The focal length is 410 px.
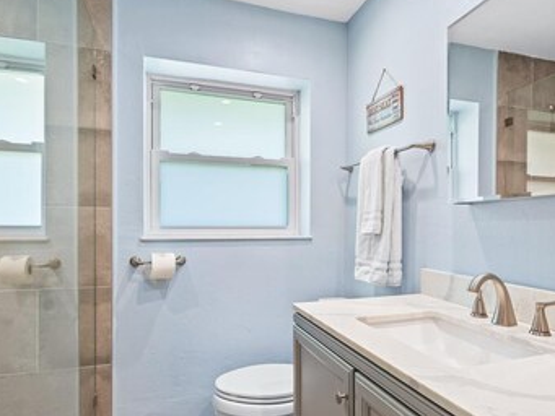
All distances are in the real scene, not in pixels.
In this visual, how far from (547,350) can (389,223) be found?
82 cm

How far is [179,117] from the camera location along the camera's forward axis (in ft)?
7.11

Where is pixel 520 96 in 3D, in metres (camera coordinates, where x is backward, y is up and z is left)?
(-1.13, 0.32, -0.70)

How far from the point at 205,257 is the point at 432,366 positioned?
141cm

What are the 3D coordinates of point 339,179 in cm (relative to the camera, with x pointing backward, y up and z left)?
(-223, 16, -35)

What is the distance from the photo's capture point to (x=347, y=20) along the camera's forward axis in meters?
2.21

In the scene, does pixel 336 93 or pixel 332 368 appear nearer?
pixel 332 368

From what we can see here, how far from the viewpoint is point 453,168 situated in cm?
138

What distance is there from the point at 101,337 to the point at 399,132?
5.28 feet

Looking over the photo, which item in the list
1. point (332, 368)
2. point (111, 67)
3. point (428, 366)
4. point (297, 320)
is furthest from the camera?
point (111, 67)

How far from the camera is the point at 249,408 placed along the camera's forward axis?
1.55 meters

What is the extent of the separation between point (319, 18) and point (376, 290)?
1.46 metres

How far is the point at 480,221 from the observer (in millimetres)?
1288

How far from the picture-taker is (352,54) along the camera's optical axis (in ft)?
7.18

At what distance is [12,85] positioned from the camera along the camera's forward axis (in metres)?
1.21

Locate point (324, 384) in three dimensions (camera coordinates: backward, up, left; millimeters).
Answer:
(-1108, -489, -135)

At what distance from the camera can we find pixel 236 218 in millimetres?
2203

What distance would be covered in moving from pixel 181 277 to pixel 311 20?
150 centimetres

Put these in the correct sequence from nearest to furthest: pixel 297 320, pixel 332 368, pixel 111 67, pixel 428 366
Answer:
pixel 428 366
pixel 332 368
pixel 297 320
pixel 111 67

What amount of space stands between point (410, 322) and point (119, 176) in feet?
4.66

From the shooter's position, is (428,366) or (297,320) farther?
(297,320)

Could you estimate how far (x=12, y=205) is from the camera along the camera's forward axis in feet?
3.89

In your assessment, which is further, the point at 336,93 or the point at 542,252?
the point at 336,93
